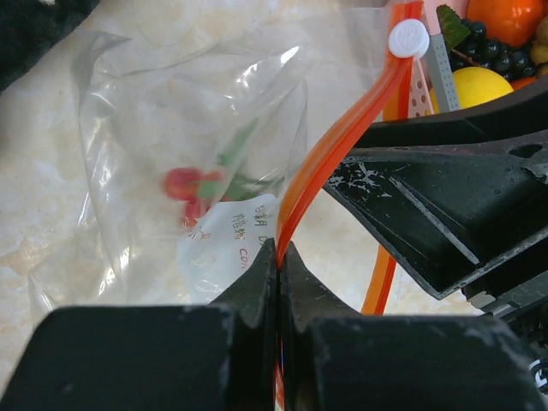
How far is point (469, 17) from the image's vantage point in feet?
1.205

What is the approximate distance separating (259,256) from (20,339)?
28.8 centimetres

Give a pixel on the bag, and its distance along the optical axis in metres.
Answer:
(129, 128), 0.299 metres

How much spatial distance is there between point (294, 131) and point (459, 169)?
0.231 metres

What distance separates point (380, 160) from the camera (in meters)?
0.132

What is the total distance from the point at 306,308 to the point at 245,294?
0.74 inches

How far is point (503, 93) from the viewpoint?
1.004 ft

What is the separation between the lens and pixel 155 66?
301mm

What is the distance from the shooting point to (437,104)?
30.9 centimetres

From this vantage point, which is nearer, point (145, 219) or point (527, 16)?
point (145, 219)

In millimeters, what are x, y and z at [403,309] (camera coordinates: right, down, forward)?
(144, 119, 383)

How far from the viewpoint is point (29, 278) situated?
28.5 centimetres

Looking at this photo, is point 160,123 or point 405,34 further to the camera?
point 160,123

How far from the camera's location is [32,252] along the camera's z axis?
0.285m

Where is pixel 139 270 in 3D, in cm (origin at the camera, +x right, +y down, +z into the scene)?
(-12.8, 5.9, 30.8)

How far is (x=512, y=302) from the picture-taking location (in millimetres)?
129

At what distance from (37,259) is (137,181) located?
0.351 ft

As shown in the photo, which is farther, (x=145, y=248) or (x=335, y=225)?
(x=335, y=225)
